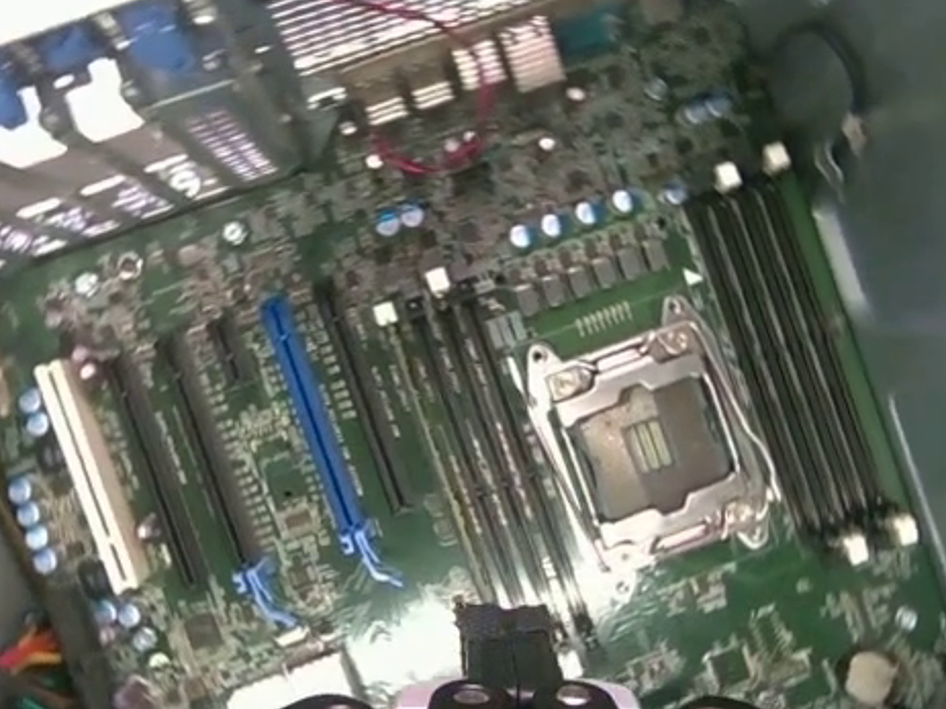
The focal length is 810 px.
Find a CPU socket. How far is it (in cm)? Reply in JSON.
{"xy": [652, 442], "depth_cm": 30.8}
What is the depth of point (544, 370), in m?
0.31
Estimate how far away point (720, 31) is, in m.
0.31
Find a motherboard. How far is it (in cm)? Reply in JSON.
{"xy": [419, 376], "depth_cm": 30.5}
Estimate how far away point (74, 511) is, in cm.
29.8
